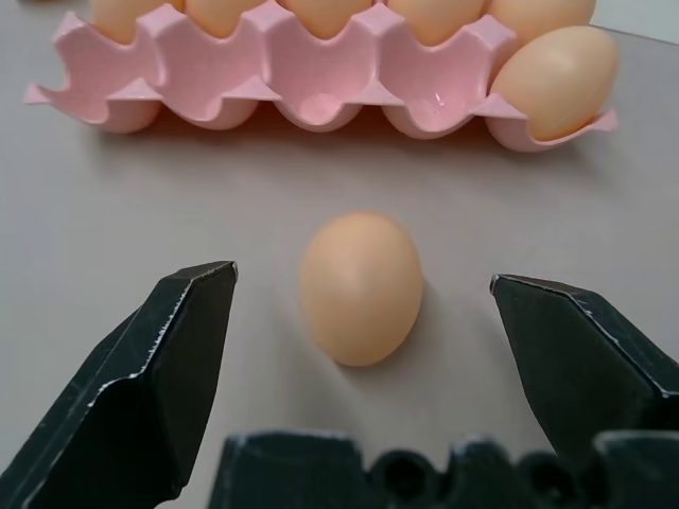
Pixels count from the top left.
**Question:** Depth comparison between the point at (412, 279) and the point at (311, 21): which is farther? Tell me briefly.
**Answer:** the point at (311, 21)

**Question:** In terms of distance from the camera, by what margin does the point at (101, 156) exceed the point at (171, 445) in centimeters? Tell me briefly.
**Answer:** The point at (101, 156) is 13.4 cm farther back.

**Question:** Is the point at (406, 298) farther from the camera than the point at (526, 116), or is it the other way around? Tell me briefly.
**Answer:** It would be the point at (526, 116).

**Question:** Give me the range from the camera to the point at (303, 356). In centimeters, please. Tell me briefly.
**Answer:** It's about 13.5 cm away.

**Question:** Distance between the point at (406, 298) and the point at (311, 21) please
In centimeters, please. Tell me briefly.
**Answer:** Best guess: 13.6 cm.

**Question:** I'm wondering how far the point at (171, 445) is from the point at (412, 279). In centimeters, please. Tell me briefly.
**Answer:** About 8.2 cm, straight-line.

